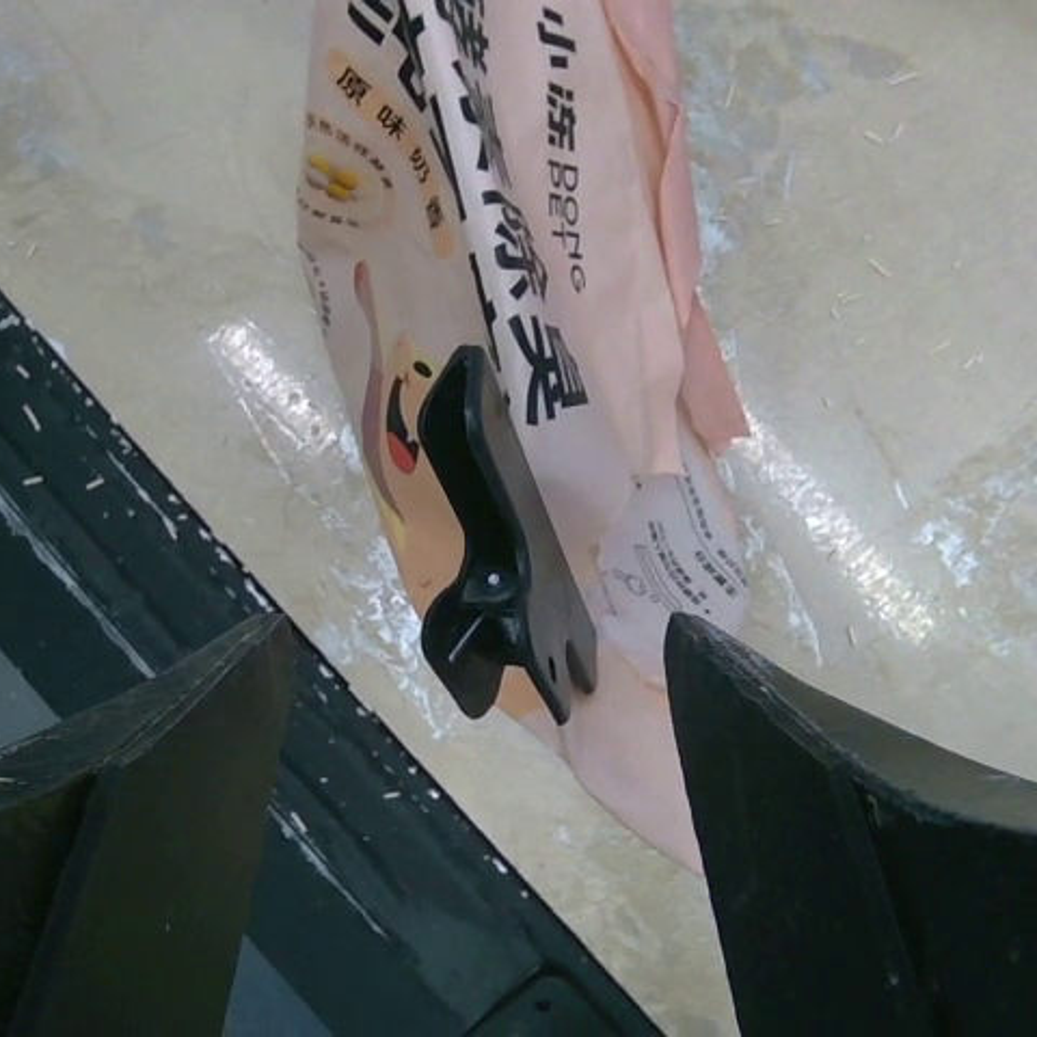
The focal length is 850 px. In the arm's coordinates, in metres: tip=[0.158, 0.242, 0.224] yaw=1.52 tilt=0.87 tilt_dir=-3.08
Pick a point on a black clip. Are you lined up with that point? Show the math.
Black clip: at (513, 610)
Going straight down, the gripper lands at: (487, 622)
Offset right in the picture ~ 0.005 m
Offset up in the picture ~ 0.002 m
Picture right, in the arm's axes = (cos(yaw), sin(yaw)) = (cos(1.52), sin(1.52)) = (0.051, 0.999)
Picture up, in the arm's axes = (-sin(yaw), cos(yaw)) = (-0.999, 0.051)
Move = offset right * picture right + offset up * picture up = 0.005 * (0.051, 0.999) + 0.002 * (-0.999, 0.051) = (-0.002, 0.005) m
Goal = tip + move = (0.158, 0.242) + (-0.002, 0.005) = (0.156, 0.247) m
Distance to move = sqrt((-0.002)**2 + 0.005**2) = 0.005 m
Lined up (within 0.02 m)? 0.005 < 0.02, so yes
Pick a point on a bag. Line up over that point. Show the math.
Bag: at (497, 189)
Going straight down, the gripper lands at: (487, 622)
Offset right in the picture ~ 0.001 m
Offset up in the picture ~ 0.088 m
Picture right, in the arm's axes = (cos(yaw), sin(yaw)) = (cos(1.52), sin(1.52)) = (0.051, 0.999)
Picture up, in the arm's axes = (-sin(yaw), cos(yaw)) = (-0.999, 0.051)
Move = offset right * picture right + offset up * picture up = 0.001 * (0.051, 0.999) + 0.088 * (-0.999, 0.051) = (-0.088, 0.005) m
Goal = tip + move = (0.158, 0.242) + (-0.088, 0.005) = (0.070, 0.247) m
Distance to move = sqrt((-0.088)**2 + 0.005**2) = 0.088 m
Lined up before moving (within 0.02 m)? 0.088 >= 0.02, so no
